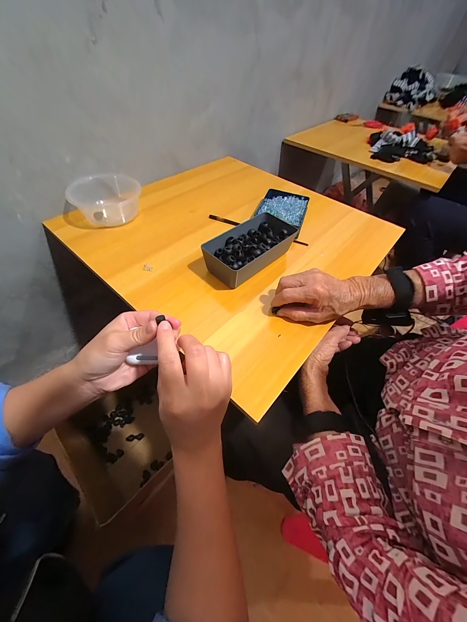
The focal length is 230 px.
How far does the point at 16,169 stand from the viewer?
41.4cm

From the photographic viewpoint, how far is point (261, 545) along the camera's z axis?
59.5 cm

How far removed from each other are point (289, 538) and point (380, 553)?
49.8cm

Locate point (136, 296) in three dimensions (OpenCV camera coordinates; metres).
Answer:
(-0.163, -0.025, 0.388)

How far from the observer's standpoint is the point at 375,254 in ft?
1.66

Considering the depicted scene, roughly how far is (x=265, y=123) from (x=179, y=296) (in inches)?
35.04

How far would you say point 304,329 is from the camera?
37.5cm

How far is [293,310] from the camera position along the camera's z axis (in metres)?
0.36

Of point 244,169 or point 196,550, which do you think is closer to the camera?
point 196,550

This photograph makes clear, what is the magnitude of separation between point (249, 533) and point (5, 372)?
2.592ft

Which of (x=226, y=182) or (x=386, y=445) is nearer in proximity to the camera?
(x=386, y=445)

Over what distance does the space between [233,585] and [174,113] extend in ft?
3.14

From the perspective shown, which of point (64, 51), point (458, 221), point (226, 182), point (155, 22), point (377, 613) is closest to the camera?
point (377, 613)

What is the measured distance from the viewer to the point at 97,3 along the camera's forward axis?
0.38 meters

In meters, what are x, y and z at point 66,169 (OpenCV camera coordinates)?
(-0.344, -0.291, 0.476)

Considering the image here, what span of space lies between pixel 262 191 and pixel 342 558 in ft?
2.38

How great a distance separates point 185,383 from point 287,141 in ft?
3.68

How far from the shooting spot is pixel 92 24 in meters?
0.39

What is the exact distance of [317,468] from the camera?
277 mm

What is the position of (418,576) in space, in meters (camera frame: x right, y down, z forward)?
(0.152, 0.218, 0.190)

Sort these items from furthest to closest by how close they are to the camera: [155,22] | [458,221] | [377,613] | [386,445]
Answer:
[458,221]
[155,22]
[386,445]
[377,613]

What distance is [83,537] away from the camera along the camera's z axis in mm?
362
